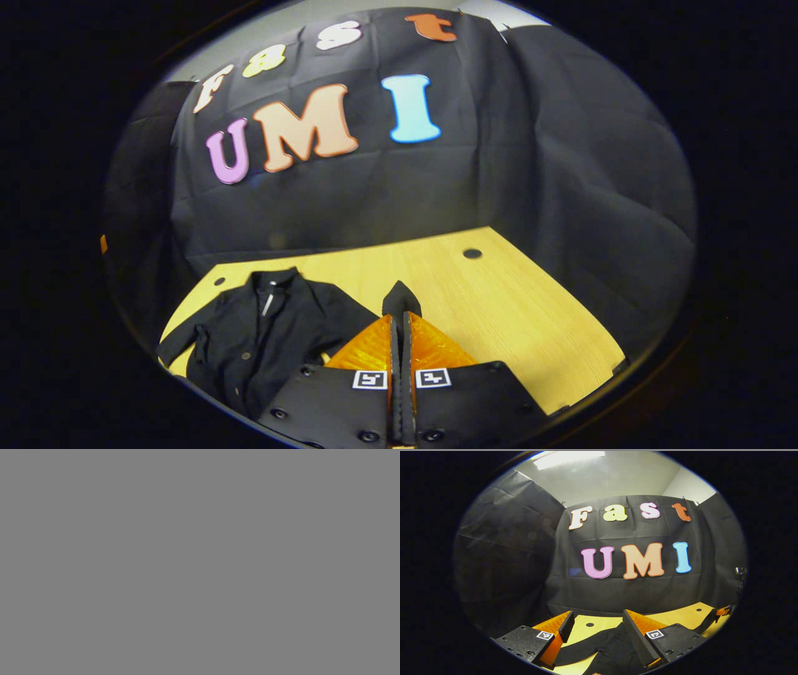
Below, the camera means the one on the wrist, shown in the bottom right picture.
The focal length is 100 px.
From where the picture was taken, pixel column 596, row 525 is about 860mm away.
From the lens, pixel column 602, row 535 is about 828mm away.
The camera depth at pixel column 591, row 587 is 808mm.
The distance separating pixel column 563, row 520 and pixel column 574, row 605 is roughly 1031mm.
Of pixel column 563, row 520 and pixel column 633, row 536, the camera is farther from pixel column 563, row 520.
Comparing pixel column 580, row 504 with pixel column 574, row 605, the object at greater depth is pixel column 580, row 504.
The 3D distance between pixel column 602, row 535 and pixel column 633, row 536 comes to 263mm.
